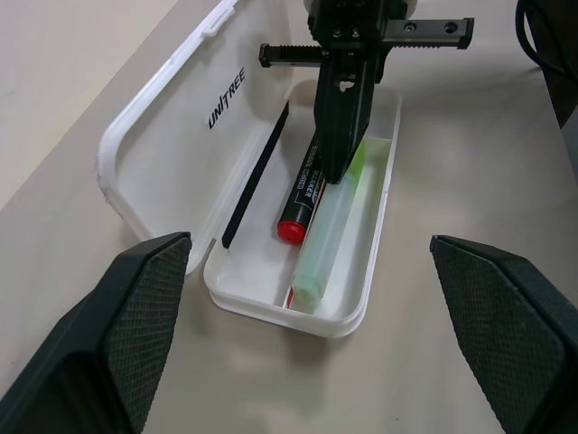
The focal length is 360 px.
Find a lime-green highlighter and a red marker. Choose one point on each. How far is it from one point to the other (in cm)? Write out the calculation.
Lime-green highlighter: pixel (330, 240), depth ≈ 18.9 cm
Red marker: pixel (302, 193), depth ≈ 20.4 cm
Offset across the image ≈ 3.0 cm
Depth offset = 20.4 − 18.9 = 1.5 cm
Total distance = √(offset across the image² + depth offset²) = √(3.0² + 1.5²) = 3.4 cm
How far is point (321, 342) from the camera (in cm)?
17.2
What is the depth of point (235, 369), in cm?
16.9
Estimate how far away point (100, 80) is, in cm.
34.4
